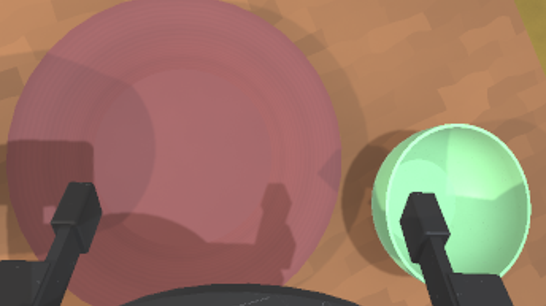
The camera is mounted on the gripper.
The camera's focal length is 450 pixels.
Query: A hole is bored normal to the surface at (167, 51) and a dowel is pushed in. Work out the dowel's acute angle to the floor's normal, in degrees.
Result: ~25°
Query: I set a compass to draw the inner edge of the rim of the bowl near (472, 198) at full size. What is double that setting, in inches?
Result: ~3 inches
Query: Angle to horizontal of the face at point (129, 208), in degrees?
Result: ~0°
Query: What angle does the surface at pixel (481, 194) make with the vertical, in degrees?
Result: ~35°
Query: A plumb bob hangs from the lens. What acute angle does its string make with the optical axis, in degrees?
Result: ~16°
